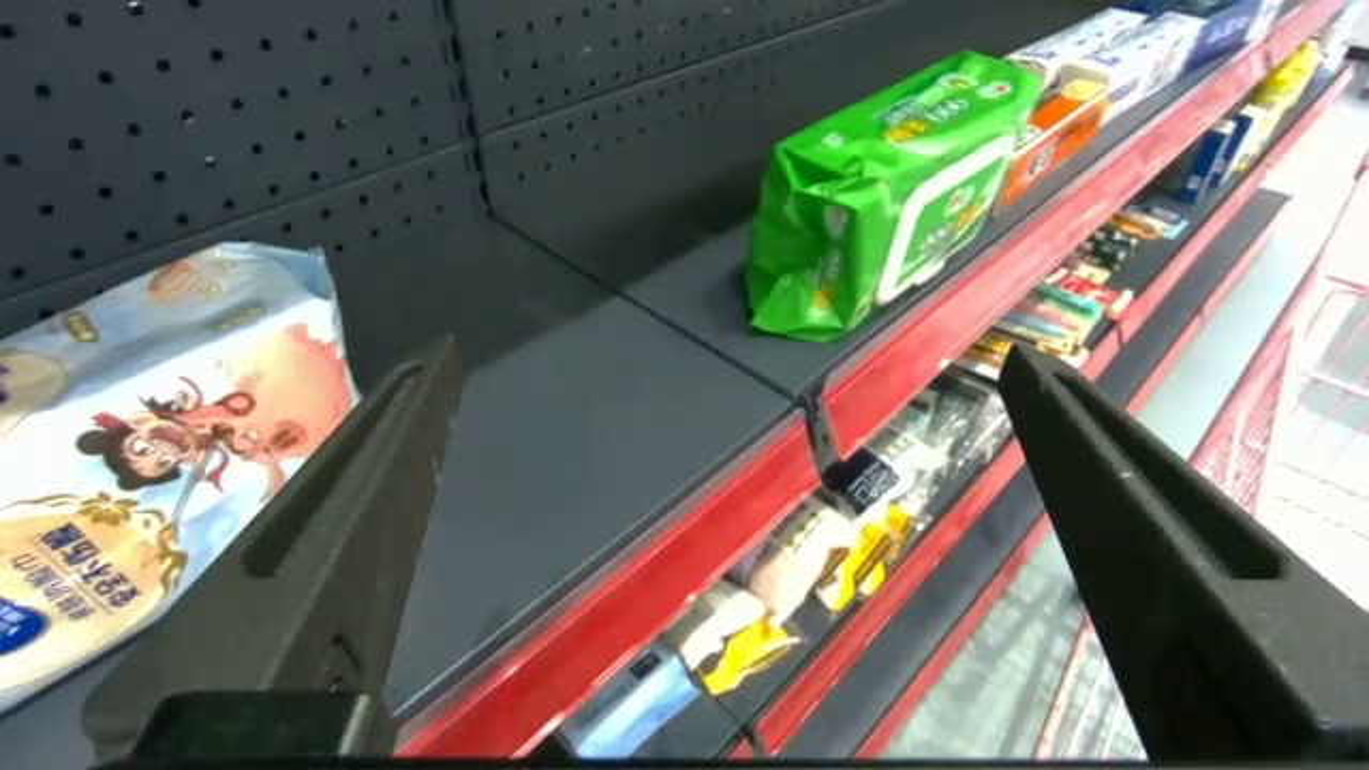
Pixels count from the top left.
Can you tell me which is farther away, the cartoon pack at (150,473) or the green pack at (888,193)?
The green pack
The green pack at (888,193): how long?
~21.1 cm
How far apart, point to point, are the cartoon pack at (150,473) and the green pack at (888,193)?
~32.9 cm
